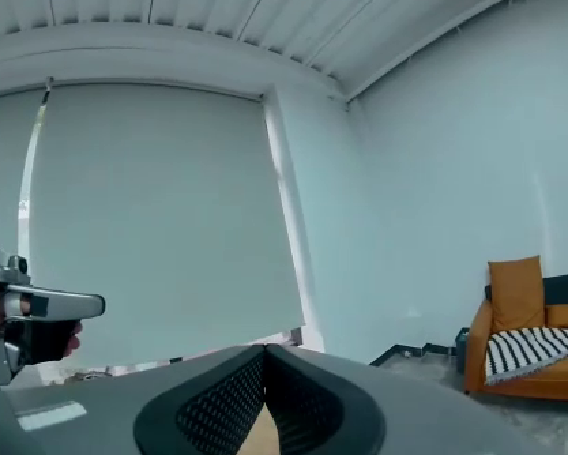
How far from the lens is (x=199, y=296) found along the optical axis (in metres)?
1.122

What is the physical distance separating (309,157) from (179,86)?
1180mm

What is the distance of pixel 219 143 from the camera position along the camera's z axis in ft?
4.674

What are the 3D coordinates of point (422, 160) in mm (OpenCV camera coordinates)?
(1233, -609, 1633)

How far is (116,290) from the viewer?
0.890 m

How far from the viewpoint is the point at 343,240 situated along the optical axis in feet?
5.235

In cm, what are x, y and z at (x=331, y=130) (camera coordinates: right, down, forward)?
(46.0, -92.9, 187.6)

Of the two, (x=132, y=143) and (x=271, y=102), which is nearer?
(x=132, y=143)

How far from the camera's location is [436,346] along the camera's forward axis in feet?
4.907

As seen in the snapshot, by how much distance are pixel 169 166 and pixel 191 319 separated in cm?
96.7

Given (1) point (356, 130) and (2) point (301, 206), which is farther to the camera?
(1) point (356, 130)

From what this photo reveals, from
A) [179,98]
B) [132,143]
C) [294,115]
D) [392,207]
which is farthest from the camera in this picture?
[392,207]

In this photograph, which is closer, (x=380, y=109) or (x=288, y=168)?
(x=288, y=168)

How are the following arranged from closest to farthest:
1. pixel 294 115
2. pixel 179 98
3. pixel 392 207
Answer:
pixel 179 98, pixel 294 115, pixel 392 207

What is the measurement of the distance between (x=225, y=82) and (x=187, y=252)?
142.8 centimetres

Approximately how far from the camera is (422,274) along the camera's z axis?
5.445 ft

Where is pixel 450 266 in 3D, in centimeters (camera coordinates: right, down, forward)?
(140.1, 29.9, 147.2)

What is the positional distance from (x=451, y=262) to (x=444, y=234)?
233mm

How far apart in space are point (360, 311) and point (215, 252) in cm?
120.4

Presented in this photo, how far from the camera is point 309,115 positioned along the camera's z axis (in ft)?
5.755

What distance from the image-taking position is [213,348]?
1.086 m

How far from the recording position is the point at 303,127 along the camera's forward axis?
65.12 inches

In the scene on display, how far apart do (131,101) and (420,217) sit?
247.6 centimetres
